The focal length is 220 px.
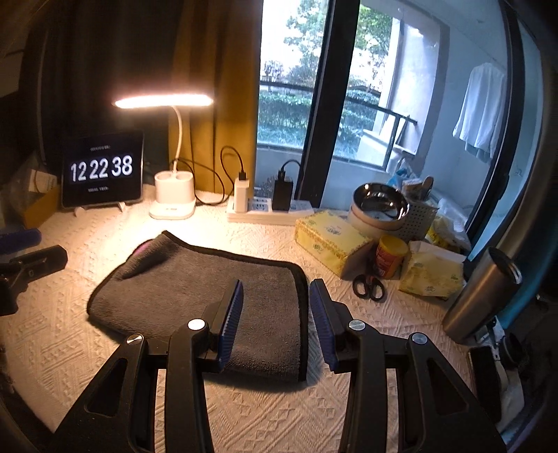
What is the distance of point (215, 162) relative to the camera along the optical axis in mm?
471

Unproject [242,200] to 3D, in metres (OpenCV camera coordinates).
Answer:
(-0.067, -0.054, 0.420)

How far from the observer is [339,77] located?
42.4 cm

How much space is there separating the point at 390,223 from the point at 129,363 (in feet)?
1.325

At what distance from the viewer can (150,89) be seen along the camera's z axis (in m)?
0.359

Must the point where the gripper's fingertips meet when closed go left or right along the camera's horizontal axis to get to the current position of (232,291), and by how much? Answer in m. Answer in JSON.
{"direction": "left", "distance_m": 0.023}

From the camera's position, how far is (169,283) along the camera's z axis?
0.910ft

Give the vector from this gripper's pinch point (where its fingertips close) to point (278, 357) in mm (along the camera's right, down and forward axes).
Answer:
(1, 105, 75)

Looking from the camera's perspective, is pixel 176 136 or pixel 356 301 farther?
pixel 176 136

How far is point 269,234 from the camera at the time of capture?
0.427 m

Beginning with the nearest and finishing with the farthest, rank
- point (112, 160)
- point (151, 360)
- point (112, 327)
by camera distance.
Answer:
point (151, 360) < point (112, 327) < point (112, 160)

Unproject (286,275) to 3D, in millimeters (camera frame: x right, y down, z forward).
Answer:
(16, 73, 328)

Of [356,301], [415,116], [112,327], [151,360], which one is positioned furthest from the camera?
[415,116]

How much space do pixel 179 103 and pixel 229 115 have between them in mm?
147

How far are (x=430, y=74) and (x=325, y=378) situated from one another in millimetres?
2522

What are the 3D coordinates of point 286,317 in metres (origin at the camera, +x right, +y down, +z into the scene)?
(0.013, 0.117, 0.263)

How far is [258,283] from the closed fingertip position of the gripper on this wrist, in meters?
0.189

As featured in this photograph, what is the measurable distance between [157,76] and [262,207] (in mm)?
407

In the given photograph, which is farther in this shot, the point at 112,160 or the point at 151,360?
the point at 112,160

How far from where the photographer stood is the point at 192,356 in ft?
0.196

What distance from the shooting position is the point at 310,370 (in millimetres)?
211

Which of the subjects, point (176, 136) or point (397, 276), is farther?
point (176, 136)

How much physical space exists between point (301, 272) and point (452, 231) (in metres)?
0.373

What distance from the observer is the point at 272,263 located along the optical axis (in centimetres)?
35.3

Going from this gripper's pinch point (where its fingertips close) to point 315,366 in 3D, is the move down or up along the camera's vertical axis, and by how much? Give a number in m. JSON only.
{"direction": "down", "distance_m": 0.130}

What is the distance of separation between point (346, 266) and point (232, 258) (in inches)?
7.39

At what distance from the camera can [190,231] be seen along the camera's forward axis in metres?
0.399
